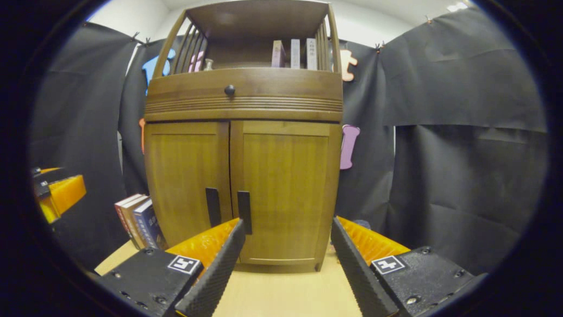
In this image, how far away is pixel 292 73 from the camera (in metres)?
0.397

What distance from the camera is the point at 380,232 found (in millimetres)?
1036

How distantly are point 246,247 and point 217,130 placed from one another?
408 millimetres

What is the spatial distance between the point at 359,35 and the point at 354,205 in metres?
1.453

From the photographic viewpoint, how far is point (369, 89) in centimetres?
97.8

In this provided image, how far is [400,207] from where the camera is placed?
86.7cm

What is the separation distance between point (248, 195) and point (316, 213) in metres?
0.193

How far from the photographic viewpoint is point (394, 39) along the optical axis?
733 mm

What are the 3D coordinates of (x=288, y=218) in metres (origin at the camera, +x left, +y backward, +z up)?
(-0.018, -0.452, -0.187)

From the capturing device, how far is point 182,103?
39.5 cm

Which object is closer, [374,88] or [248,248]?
[248,248]

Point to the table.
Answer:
(286, 301)

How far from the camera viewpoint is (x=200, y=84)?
1.287 feet

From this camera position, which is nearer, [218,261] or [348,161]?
[218,261]

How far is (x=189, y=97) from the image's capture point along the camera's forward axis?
395mm

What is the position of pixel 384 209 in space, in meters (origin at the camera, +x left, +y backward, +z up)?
(-0.746, -1.057, -0.431)

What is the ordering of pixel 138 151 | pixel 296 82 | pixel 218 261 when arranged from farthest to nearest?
pixel 138 151
pixel 296 82
pixel 218 261

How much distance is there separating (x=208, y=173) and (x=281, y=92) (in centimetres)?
30.6
